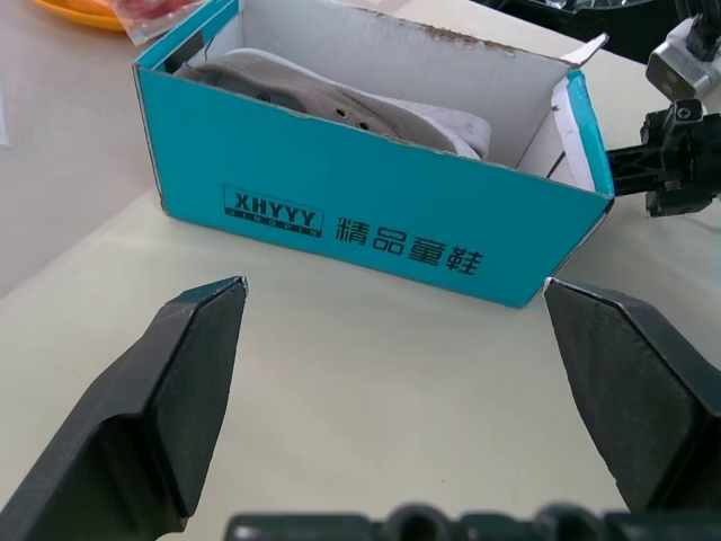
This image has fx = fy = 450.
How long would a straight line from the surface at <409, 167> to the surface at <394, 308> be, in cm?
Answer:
8.6 cm
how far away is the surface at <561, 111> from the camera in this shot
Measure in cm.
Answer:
26.2 cm
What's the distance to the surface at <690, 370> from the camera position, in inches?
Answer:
2.5 in
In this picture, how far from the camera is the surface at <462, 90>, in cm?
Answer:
30.3 cm
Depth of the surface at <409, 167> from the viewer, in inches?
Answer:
7.8 in
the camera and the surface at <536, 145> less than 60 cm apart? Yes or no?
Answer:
Yes
